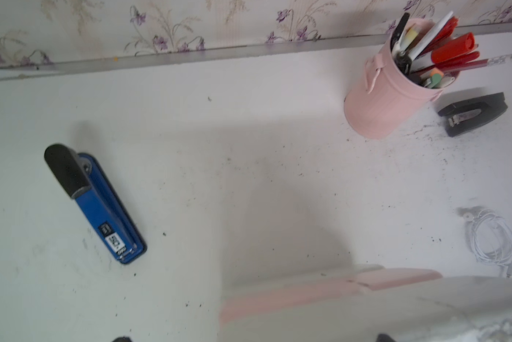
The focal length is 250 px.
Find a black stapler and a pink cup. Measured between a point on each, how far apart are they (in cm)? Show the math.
Black stapler: at (468, 113), depth ≈ 40.0 cm
Pink cup: at (383, 99), depth ≈ 32.1 cm
Gap in the image plane ≈ 18.2 cm
Depth gap = 40.0 − 32.1 = 7.9 cm
Distance = √(gap in the image plane² + depth gap²) = √(18.2² + 7.9²) = 19.8 cm
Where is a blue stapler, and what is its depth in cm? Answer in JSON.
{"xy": [78, 173], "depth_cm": 28.5}
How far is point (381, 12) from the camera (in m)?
0.425
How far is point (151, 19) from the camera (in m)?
0.354
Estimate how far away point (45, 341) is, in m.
0.298
